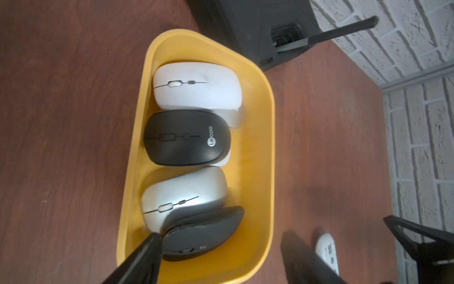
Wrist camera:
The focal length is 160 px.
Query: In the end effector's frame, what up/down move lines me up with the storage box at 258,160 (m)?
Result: In the end effector's frame, the vertical correction needed to align with the storage box at 258,160 is 0.03 m down.
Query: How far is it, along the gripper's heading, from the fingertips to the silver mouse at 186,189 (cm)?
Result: 8 cm in the pointing direction.
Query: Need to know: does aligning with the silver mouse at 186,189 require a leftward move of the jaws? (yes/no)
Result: Yes.
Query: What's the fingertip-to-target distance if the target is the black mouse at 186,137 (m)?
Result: About 0.10 m from the black mouse at 186,137.
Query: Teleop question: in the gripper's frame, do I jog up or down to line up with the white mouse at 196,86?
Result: To aim directly at the white mouse at 196,86, the end effector must shift, in its own frame, up.
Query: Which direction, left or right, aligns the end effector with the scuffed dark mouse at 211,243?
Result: For the scuffed dark mouse at 211,243, it's left.
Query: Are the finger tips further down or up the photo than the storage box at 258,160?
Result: In the photo, the finger tips appear further down.
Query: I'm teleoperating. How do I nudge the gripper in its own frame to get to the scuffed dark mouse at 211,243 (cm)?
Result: The gripper should go 1 cm to the left, 9 cm down and 5 cm forward.
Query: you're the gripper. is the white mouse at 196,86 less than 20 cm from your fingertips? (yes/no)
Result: Yes.
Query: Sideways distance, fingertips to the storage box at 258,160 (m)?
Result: My estimate is 0.05 m to the right.
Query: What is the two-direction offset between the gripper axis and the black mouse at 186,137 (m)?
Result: The alignment correction needed for the black mouse at 186,137 in the tool frame is 0.04 m to the left and 0.02 m up.
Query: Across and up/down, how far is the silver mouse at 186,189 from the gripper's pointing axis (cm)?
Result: To line the gripper up with the silver mouse at 186,189 in its own frame, it should move 4 cm to the left and 4 cm down.
